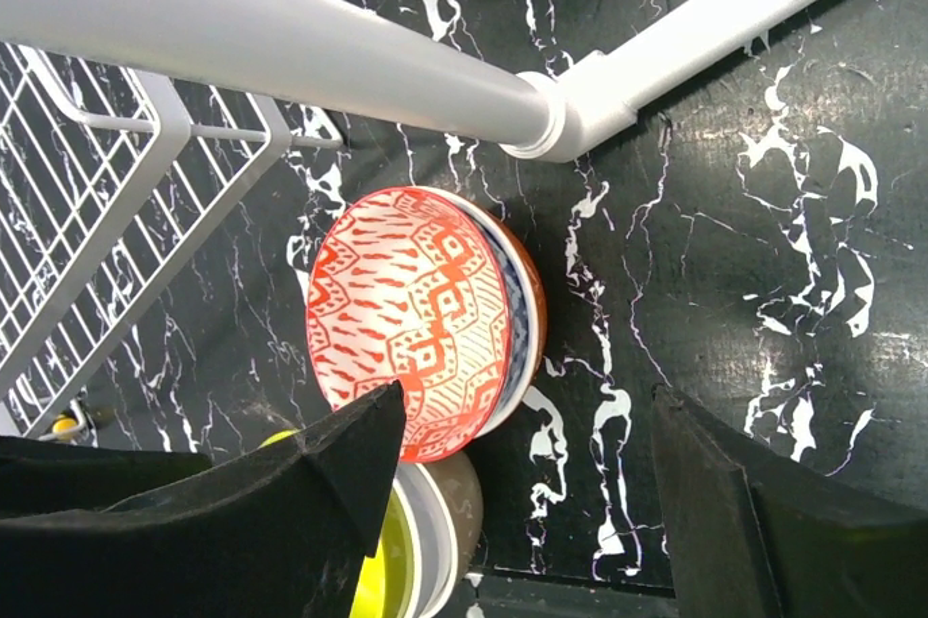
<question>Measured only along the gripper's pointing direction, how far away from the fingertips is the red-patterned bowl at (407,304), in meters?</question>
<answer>Approximately 0.122 m.</answer>
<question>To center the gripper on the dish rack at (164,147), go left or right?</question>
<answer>Left.</answer>
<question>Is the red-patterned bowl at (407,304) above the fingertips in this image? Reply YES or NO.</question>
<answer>YES.</answer>
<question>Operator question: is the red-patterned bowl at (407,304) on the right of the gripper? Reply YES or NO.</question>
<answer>NO.</answer>
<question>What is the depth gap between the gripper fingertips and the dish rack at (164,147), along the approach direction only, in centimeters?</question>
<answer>Approximately 13.6 cm.</answer>
